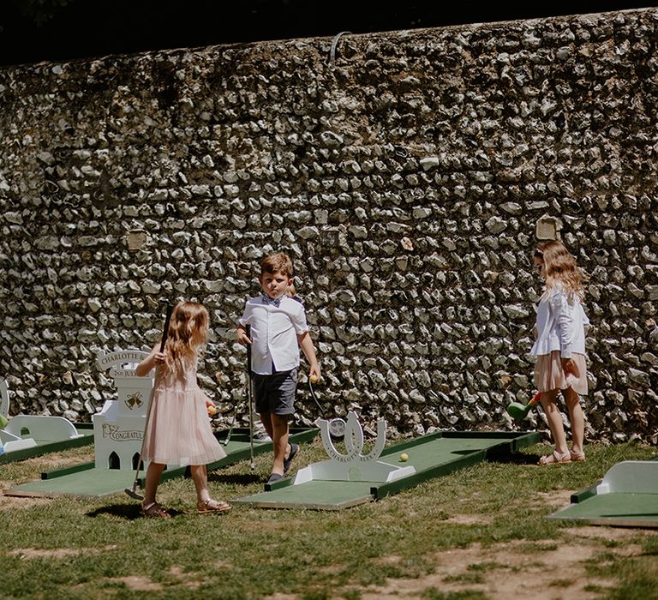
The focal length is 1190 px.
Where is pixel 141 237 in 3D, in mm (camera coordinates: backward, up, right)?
(-11062, 587, -1746)

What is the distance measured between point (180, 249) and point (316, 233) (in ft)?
4.48

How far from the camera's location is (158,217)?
1100cm

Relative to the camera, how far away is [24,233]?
11539 mm

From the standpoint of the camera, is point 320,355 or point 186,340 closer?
point 186,340

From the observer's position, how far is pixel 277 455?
8391 millimetres

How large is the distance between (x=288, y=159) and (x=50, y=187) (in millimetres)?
2524

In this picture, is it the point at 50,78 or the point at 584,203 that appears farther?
the point at 50,78

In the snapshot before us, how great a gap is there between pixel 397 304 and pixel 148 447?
3.33 meters

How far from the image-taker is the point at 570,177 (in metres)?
9.55

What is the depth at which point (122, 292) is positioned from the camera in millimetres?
11164

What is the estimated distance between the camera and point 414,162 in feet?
33.0

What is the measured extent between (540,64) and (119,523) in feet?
16.5

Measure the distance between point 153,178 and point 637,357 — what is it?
4639 mm

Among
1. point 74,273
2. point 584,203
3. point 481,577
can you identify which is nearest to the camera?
point 481,577

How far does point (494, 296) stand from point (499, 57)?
196cm

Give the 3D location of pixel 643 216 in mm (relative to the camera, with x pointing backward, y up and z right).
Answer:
(-9359, 659, 2485)

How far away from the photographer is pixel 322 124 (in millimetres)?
10328

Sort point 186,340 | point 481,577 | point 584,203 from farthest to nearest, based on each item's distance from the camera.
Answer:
1. point 584,203
2. point 186,340
3. point 481,577

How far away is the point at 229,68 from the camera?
10648 mm

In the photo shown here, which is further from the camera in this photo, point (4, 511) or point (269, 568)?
point (4, 511)

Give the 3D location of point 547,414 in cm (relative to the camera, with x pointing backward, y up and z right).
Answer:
(-876, -84, 162)

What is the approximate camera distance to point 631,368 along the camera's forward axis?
9422 millimetres
